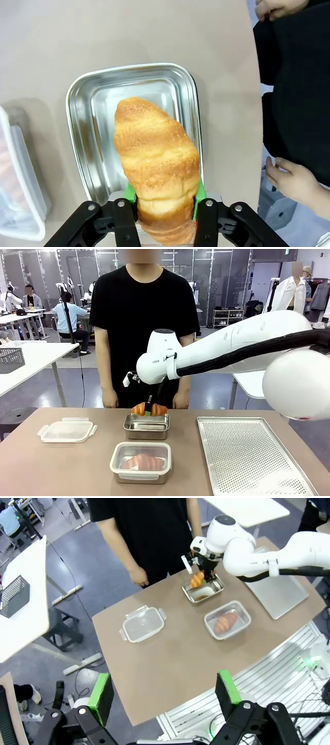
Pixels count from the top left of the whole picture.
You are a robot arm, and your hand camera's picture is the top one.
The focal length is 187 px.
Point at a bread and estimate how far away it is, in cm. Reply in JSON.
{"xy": [154, 154], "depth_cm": 10.6}
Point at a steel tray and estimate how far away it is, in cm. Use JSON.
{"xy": [82, 133], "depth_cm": 18.5}
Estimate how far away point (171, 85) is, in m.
0.218
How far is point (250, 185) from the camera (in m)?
0.269
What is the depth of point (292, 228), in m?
1.506
